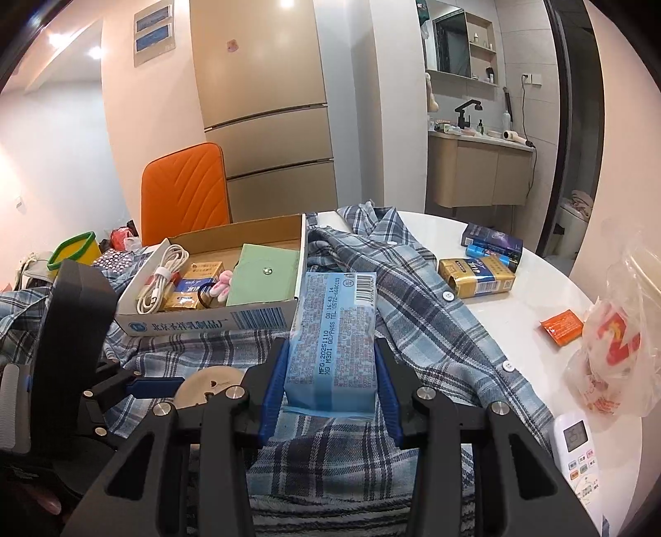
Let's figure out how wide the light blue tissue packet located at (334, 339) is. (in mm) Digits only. 38
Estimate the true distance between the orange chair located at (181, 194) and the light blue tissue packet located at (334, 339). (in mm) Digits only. 698
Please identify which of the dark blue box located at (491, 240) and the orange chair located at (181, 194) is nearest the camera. dark blue box
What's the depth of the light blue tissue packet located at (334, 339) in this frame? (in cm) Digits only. 11.1
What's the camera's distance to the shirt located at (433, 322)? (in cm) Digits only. 19.6
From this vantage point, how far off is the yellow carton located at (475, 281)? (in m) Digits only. 0.238
